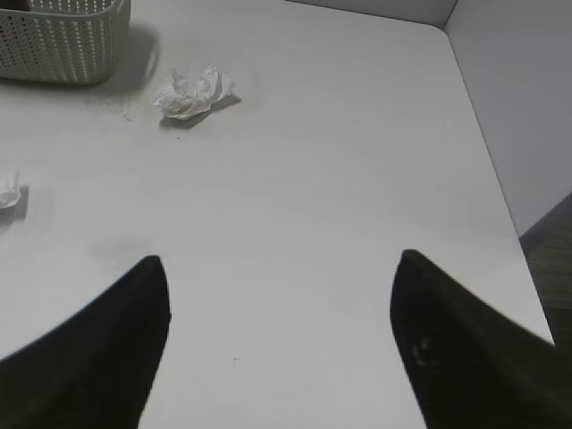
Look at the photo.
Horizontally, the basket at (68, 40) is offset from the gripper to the left.
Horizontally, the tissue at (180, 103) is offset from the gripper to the left.
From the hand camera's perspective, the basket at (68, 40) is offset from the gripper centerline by 3.6 centimeters up.
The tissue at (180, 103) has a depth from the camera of 45.0 centimeters.
